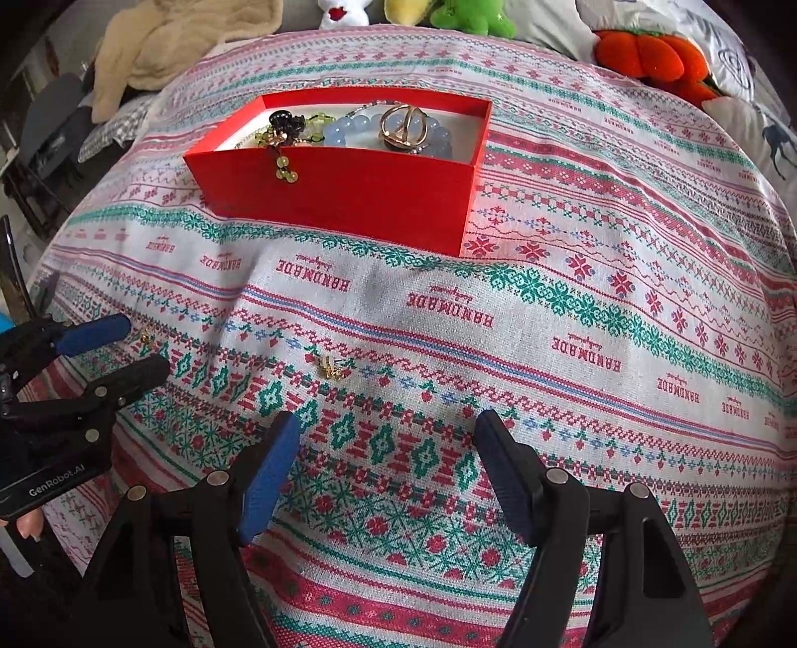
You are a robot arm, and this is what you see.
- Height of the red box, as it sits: 1.9 inches
